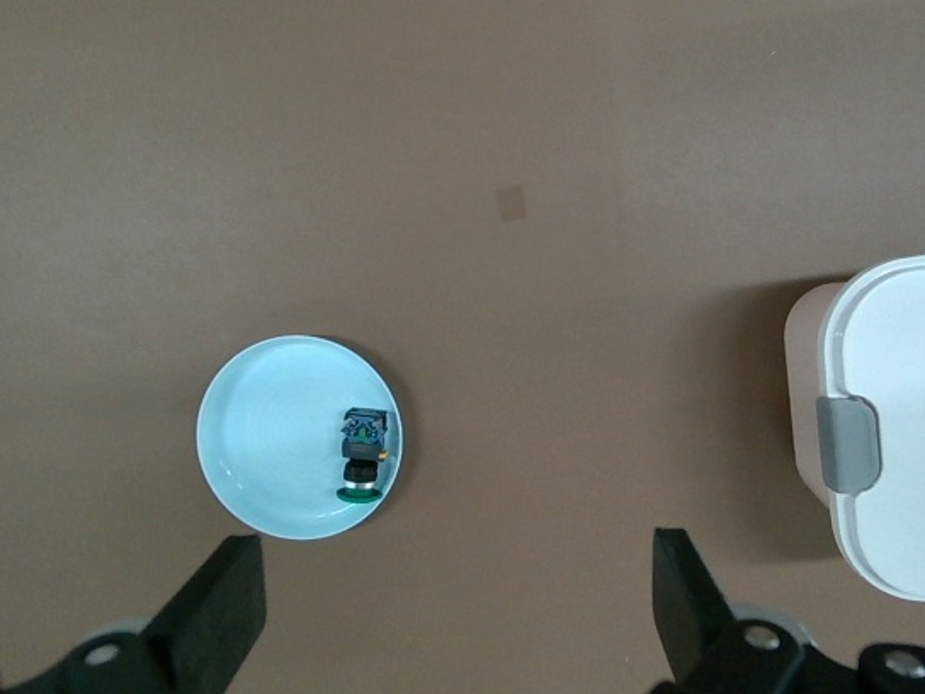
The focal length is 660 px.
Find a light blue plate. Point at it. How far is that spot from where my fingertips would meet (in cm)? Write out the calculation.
Where the fingertips would meet: at (462, 542), depth ≈ 16.4 cm
Light blue plate: at (272, 409), depth ≈ 59.8 cm
Forward = object depth - fingertip depth = 59.8 - 16.4 = 43.4 cm
Right of the fingertips ≈ -20.0 cm
Down from the fingertips ≈ 4.3 cm
Distance = sqrt(forward^2 + right^2 + down^2) = sqrt(43.4^2 + (-20.0)^2 + 4.3^2) = 48.0 cm
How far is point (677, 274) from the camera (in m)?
0.584
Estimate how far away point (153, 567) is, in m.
0.610
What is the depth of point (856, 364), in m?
0.435
